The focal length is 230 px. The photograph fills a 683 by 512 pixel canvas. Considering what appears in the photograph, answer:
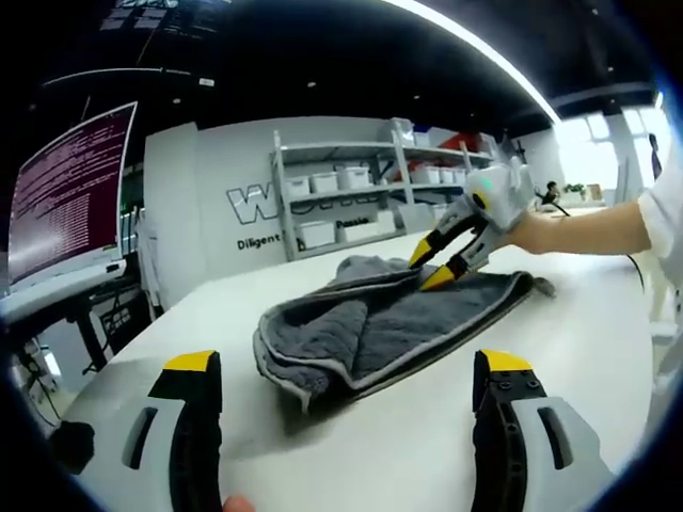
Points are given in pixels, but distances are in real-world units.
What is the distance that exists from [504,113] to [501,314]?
212.77 inches

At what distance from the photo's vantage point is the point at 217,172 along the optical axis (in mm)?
2352

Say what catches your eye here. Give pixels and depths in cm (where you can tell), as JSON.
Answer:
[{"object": "monitor", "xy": [69, 197]}, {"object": "folded grey towel", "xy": [368, 331], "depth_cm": 19.9}]

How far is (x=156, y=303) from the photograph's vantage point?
171.3cm

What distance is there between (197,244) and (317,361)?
8.566 feet

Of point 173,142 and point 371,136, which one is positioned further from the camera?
point 371,136

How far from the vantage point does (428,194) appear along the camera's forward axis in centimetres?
367.9

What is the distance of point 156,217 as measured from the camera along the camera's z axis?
1878mm

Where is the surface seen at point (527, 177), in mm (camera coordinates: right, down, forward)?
(193, -83, 171)

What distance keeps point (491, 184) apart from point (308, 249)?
2.32 meters

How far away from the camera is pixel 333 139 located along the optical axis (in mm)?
2973

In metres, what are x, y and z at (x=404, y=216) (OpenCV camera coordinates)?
(0.641, -0.435, 2.376)

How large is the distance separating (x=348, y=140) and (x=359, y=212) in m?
1.13

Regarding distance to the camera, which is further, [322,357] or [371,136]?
[371,136]

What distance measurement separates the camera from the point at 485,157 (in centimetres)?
363.2

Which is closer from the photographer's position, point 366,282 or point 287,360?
point 287,360

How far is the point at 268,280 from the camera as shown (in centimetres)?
69.7

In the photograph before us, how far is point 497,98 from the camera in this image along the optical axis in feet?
8.86
